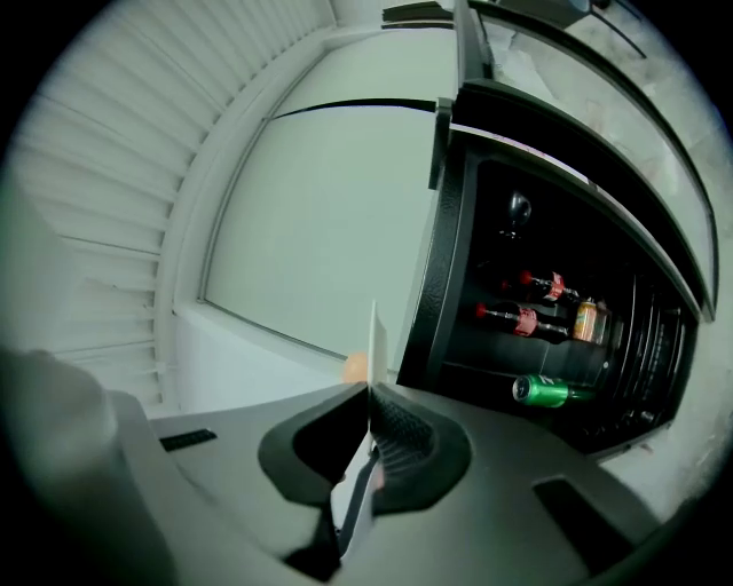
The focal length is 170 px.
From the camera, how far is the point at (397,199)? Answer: 33.0 inches
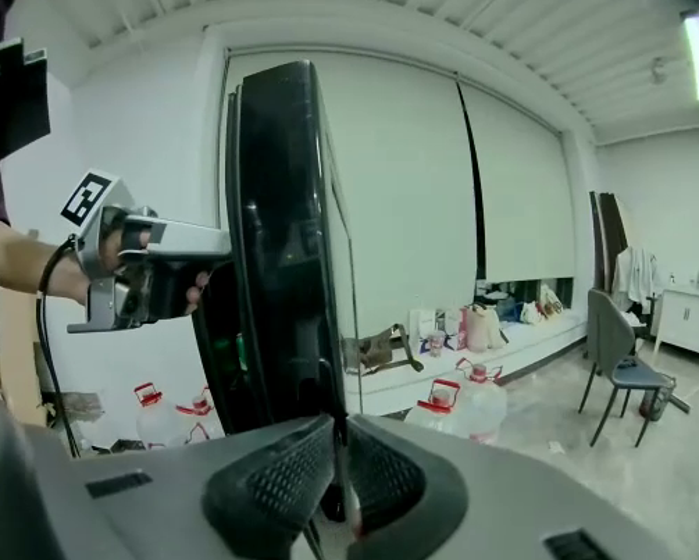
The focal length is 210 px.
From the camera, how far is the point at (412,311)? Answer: 51.7 inches
